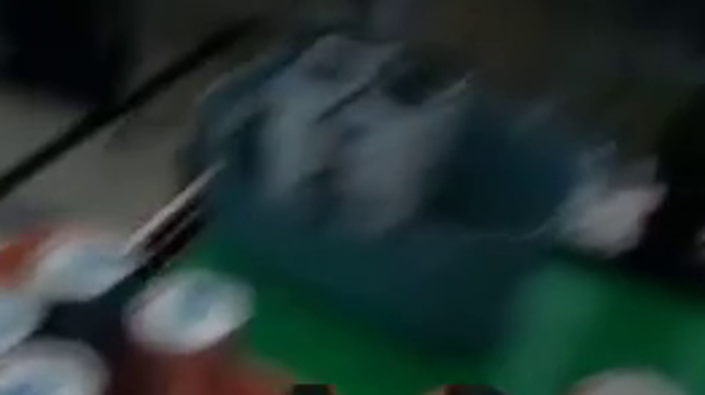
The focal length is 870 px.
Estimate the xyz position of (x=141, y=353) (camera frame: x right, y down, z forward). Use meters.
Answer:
(-0.101, 0.074, 0.406)

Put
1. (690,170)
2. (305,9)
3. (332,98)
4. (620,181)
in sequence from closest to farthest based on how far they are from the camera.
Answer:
(332,98) → (690,170) → (620,181) → (305,9)

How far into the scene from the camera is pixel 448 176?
73.0 centimetres

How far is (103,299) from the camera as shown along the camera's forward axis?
1.389 feet

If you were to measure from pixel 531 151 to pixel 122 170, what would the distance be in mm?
1955

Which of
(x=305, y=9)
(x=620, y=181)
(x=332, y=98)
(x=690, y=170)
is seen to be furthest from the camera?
(x=305, y=9)

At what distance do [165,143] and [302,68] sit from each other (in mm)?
2101

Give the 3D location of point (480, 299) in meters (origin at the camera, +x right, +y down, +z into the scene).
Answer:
(0.086, 0.071, 0.599)

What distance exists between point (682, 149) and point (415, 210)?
0.226 metres

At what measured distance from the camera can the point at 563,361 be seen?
25.87 inches

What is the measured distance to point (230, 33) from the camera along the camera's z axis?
10.860 ft

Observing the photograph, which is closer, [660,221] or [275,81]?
[275,81]

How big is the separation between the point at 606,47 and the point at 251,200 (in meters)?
2.715

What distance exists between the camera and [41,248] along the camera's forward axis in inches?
17.33

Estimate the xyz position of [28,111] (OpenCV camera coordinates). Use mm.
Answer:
(-1005, -264, 2667)

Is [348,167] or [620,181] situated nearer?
[348,167]

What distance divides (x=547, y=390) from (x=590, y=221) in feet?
0.782

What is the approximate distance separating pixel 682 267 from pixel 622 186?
130mm

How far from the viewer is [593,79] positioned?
317.1 cm

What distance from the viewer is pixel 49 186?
7.647 feet

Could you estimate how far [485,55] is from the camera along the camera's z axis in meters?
3.247

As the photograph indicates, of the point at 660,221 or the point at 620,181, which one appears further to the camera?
the point at 620,181

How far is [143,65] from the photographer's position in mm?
2994
